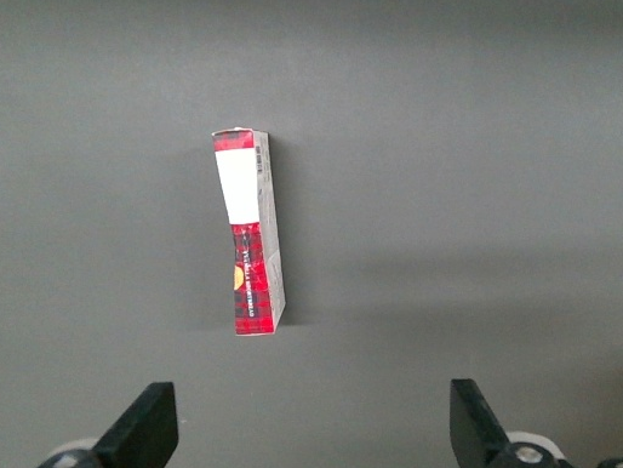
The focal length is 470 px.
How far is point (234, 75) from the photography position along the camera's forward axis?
508mm

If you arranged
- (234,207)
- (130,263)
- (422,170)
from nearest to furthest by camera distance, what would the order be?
(234,207)
(422,170)
(130,263)

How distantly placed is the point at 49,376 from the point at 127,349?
0.351 ft

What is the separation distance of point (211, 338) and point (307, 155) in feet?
0.808

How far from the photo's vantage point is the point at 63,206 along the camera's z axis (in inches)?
21.66

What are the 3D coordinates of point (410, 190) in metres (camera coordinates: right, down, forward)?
(0.111, -0.048, 0.521)

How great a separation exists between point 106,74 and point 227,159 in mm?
179

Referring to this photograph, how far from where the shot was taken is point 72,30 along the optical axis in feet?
1.677

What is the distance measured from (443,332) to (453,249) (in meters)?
0.104

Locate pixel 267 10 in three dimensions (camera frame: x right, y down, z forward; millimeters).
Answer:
(-46, -234, 494)

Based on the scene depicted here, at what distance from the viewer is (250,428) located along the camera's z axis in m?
0.595

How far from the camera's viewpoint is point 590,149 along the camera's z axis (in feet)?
1.631

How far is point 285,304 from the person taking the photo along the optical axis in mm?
588

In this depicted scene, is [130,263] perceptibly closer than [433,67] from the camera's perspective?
No

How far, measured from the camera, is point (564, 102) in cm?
48.9

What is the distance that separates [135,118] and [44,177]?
12.6 centimetres

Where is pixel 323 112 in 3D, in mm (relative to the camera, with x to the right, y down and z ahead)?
(13, -132, 509)

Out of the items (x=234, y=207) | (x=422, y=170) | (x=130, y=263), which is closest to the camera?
(x=234, y=207)

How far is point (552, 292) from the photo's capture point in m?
0.534

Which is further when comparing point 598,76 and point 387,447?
point 387,447

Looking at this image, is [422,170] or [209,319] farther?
[209,319]

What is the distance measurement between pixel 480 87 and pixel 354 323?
11.83 inches

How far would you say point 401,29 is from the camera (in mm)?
486
